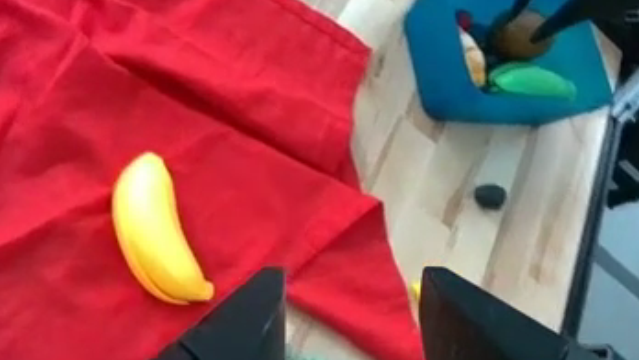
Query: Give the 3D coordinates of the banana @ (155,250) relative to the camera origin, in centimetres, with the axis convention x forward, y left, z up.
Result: 34.7, 8.9, -3.3
